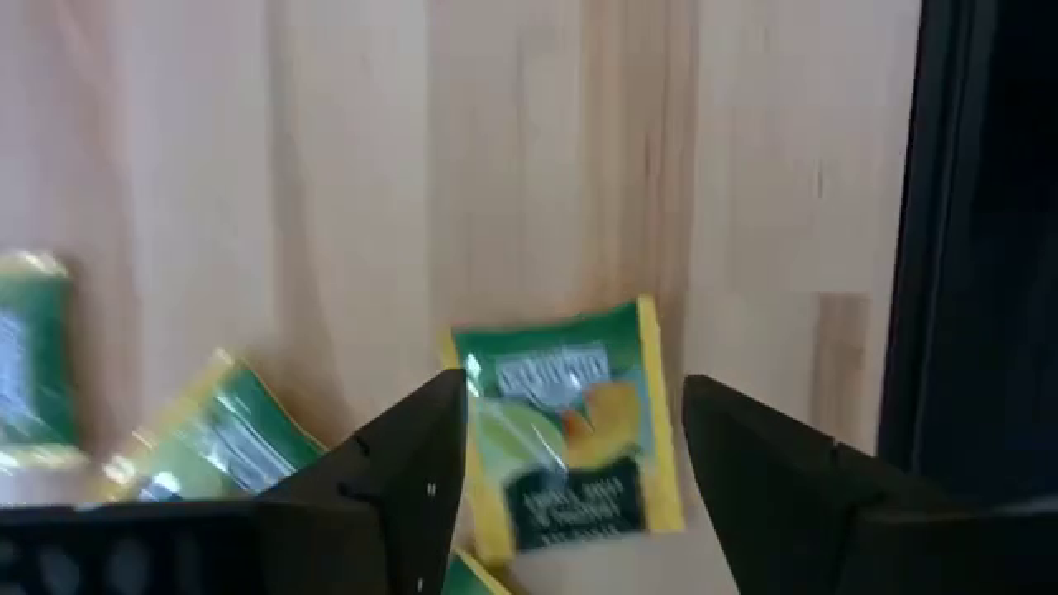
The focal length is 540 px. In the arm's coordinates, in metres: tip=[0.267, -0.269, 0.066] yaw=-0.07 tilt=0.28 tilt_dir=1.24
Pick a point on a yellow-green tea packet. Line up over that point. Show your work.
Yellow-green tea packet: pixel (566, 437)
Going straight down, the gripper lands at: (551, 348)
Gap right in the picture ≈ 0.005 m
Gap up in the picture ≈ -0.030 m
Picture right, in the arm's axes = (cos(yaw), sin(yaw)) = (cos(-0.07), sin(-0.07)) = (0.998, -0.070)
Picture up, in the arm's axes = (-sin(yaw), cos(yaw)) = (0.070, 0.998)
Move = gap right × picture right + gap up × picture up = 0.005 × (0.998, -0.070) + (-0.030) × (0.070, 0.998) = (0.003, -0.030) m
New position = tip + move = (0.267, -0.269) + (0.003, -0.030) = (0.270, -0.299) m
Length of the move = √(0.003² + (-0.030)²) = 0.030 m
Lined up before the move (within 0.02 m)? 0.030 ≥ 0.02, so no
